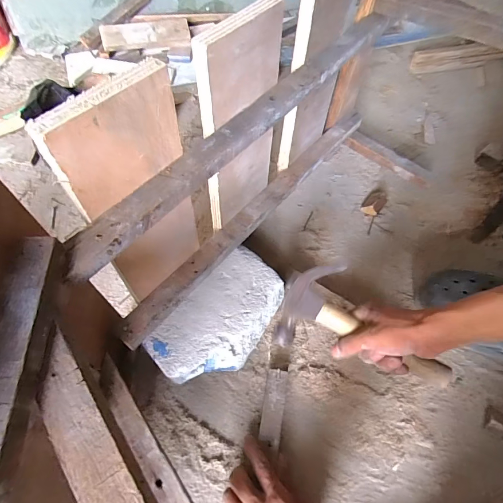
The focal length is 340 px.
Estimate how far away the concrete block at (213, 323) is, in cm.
49.1
